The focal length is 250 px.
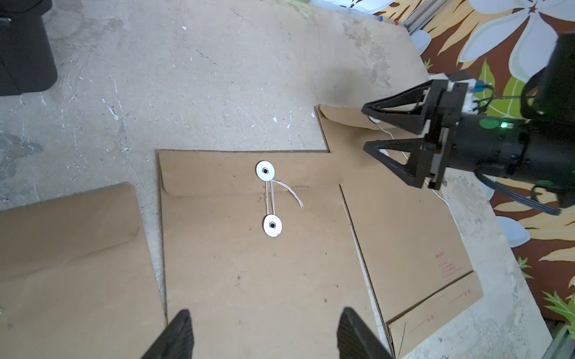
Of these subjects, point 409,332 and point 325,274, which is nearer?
point 325,274

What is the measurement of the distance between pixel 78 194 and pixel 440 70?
813 mm

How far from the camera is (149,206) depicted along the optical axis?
240mm

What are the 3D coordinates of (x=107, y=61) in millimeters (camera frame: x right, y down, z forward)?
(-196, -121, 263)

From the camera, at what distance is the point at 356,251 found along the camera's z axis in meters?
0.350

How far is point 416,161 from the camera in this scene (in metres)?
0.329

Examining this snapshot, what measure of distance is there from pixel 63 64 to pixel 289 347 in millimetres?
356

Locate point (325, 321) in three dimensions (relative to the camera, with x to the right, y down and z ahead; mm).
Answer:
(42, 153, 296)

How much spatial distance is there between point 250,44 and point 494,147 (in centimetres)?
32.5

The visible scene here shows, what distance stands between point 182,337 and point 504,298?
60.9 cm

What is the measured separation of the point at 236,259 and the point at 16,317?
172mm

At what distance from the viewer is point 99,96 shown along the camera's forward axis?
0.248m

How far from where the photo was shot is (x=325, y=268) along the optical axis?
0.318 m

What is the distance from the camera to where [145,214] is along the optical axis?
0.236m

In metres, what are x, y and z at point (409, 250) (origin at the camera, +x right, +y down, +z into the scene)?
(0.184, 0.102, 0.401)

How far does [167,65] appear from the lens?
29.8cm

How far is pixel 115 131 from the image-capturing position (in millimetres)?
245

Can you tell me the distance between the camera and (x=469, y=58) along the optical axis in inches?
25.39

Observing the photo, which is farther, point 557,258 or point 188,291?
point 557,258

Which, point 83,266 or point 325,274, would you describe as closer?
point 83,266

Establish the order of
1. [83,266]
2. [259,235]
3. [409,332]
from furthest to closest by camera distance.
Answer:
[409,332], [259,235], [83,266]

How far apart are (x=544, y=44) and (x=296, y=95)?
1.743ft

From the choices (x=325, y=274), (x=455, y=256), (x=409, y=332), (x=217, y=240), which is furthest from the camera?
(x=455, y=256)
